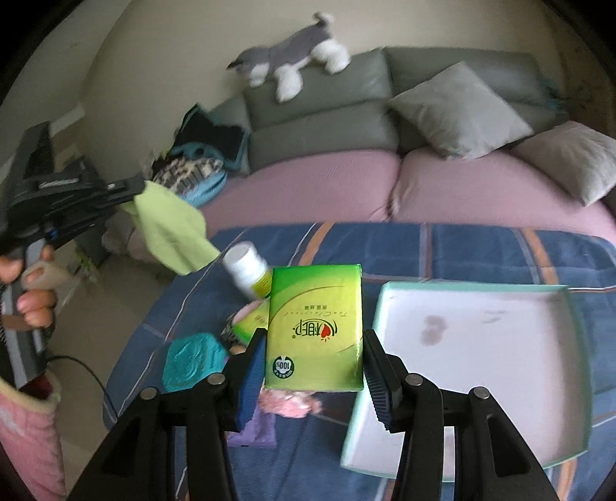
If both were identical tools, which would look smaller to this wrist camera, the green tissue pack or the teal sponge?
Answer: the teal sponge
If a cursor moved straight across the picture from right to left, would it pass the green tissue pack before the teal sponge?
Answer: yes
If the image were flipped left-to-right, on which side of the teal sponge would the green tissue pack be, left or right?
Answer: left
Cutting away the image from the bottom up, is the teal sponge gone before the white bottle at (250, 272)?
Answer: yes
